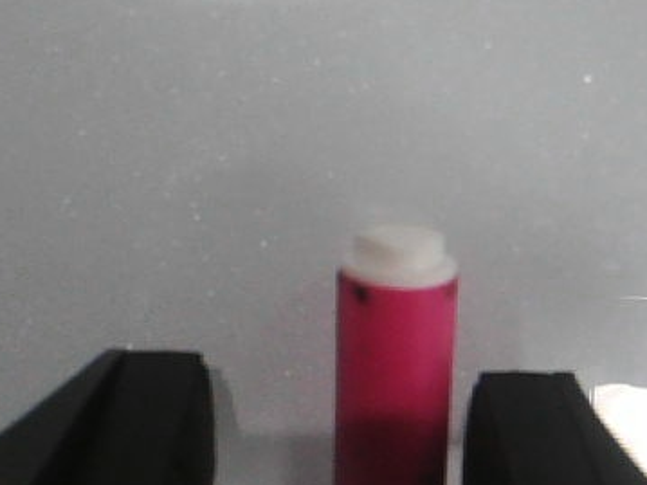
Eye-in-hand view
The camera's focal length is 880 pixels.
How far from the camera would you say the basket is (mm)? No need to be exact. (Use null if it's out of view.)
null
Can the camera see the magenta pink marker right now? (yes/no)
Yes
